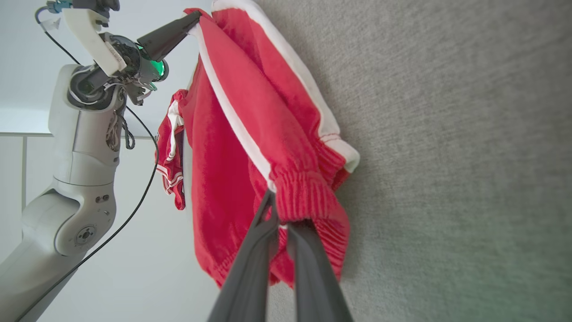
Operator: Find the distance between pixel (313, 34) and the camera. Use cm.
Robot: 12.5 centimetres
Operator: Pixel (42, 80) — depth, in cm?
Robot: 66.4 centimetres
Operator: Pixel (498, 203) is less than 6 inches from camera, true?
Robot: Yes
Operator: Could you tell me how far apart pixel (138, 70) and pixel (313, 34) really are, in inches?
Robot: 9.3 inches
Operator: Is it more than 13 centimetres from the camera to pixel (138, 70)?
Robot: Yes
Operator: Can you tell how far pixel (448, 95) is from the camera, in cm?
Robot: 7.1 centimetres
